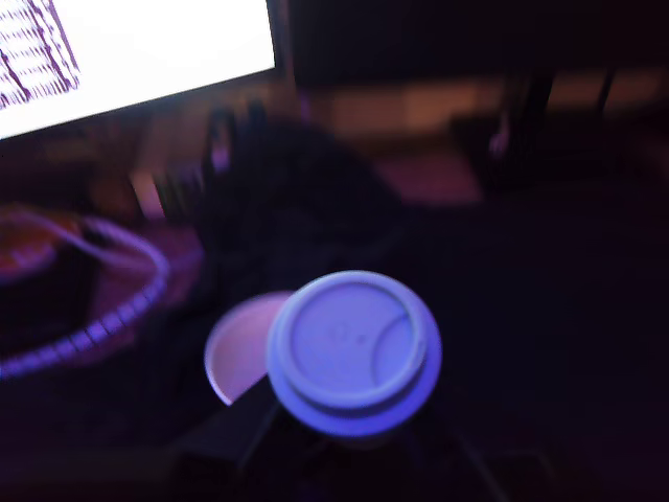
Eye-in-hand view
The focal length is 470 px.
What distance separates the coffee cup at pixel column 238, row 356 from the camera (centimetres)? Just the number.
25.9

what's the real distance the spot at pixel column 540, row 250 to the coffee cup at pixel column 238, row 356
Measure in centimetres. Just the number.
27.2

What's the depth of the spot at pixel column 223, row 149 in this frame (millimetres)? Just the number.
467

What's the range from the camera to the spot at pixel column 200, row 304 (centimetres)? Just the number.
30.3

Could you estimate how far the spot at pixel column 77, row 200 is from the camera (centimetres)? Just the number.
44.3

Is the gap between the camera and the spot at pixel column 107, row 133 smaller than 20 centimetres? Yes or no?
no

